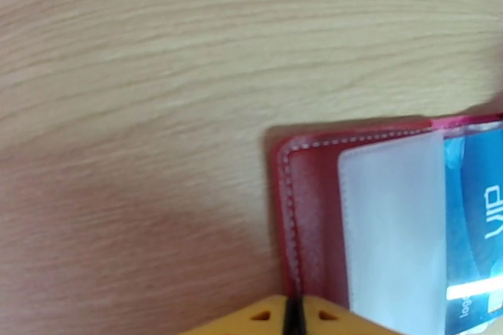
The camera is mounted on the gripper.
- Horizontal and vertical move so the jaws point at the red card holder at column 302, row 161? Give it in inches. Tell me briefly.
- Just 0.1 inches right and 1.5 inches up.
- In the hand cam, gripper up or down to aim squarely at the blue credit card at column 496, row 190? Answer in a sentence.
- Go up to aim at the blue credit card at column 496, row 190.
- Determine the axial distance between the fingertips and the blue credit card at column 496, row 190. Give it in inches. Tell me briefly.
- About 1.2 inches along the axis.
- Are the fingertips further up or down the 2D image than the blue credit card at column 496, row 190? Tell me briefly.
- The fingertips are further down in the 2D image.
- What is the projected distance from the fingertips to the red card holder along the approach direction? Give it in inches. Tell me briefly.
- 0.8 inches in the pointing direction.
